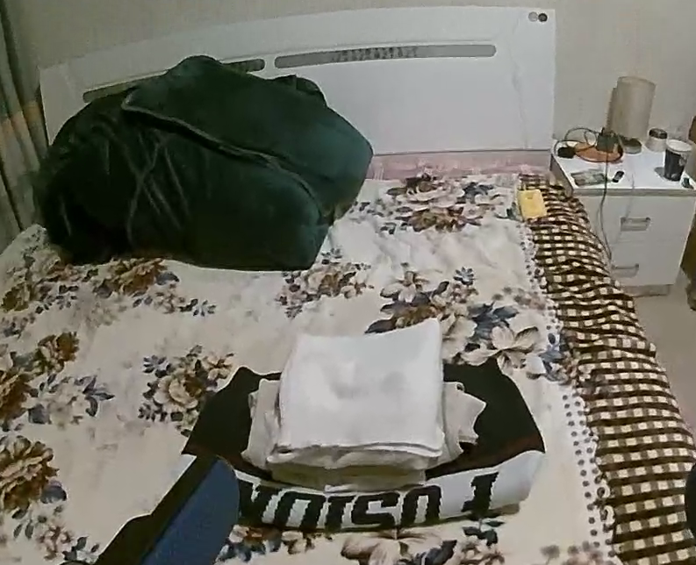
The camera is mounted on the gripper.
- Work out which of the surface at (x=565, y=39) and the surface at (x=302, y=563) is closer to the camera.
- the surface at (x=302, y=563)
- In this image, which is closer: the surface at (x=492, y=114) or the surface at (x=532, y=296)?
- the surface at (x=532, y=296)
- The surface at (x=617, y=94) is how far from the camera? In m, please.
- 1.59m
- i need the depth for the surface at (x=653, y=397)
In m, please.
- 0.77m
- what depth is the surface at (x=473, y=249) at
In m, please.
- 1.21m
